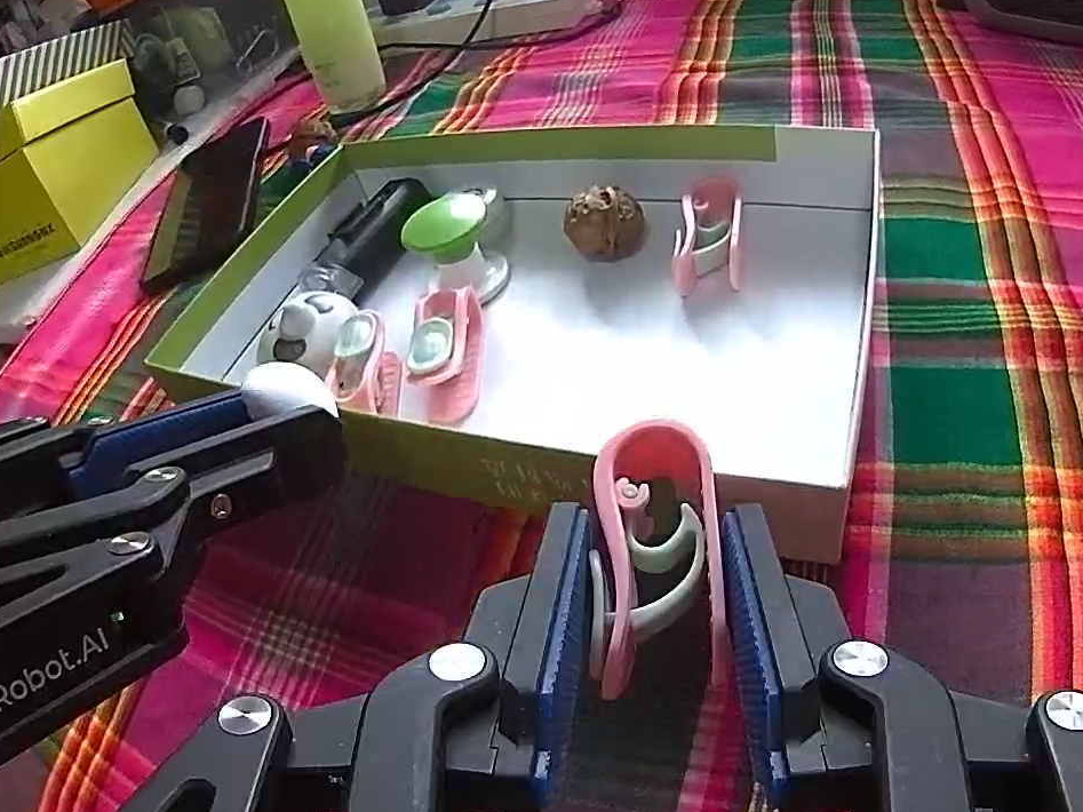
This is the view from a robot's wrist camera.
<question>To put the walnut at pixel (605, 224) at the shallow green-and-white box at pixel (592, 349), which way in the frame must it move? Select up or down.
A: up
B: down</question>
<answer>B</answer>
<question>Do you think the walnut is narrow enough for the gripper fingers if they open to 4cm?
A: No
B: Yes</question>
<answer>B</answer>
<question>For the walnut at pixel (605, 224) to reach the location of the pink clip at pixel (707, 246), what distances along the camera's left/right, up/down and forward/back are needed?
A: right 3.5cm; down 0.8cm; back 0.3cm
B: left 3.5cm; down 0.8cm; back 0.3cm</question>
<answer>A</answer>
